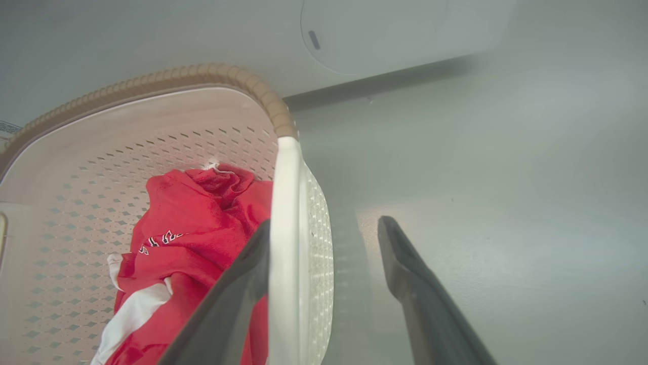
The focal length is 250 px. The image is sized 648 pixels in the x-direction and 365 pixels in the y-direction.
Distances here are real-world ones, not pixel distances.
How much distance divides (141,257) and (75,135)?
0.352 feet

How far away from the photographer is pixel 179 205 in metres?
0.218

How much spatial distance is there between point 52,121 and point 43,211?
0.086m

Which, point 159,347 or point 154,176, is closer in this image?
point 159,347

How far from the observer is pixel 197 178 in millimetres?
224

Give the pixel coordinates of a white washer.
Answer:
[395, 30]

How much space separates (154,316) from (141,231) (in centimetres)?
10.7

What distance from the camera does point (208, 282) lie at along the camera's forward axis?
0.190 metres

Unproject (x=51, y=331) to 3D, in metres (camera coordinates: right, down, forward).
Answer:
(-0.234, 0.111, 0.201)

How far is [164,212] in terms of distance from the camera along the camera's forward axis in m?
0.222

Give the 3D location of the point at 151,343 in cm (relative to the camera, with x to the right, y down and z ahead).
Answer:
(-10.9, 9.0, 15.5)

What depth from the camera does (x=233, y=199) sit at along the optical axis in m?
0.232

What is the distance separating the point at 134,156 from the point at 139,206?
0.062 meters

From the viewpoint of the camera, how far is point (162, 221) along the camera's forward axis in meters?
0.223

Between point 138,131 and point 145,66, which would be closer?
point 138,131

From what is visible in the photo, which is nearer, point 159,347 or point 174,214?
point 159,347

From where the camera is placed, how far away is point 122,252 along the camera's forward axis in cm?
24.7

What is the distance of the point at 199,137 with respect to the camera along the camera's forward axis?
20.0 centimetres
